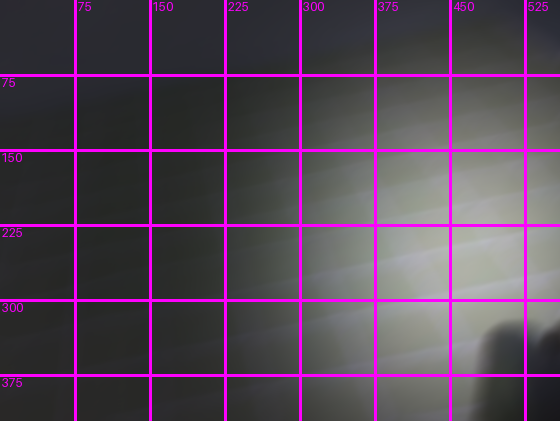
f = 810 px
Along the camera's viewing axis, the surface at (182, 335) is 44 cm out.
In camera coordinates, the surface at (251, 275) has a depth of 48 cm.
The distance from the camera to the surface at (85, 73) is 76 cm.
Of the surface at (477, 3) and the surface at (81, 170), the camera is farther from the surface at (477, 3).
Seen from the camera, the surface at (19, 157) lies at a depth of 69 cm.
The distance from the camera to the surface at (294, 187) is 57 cm.
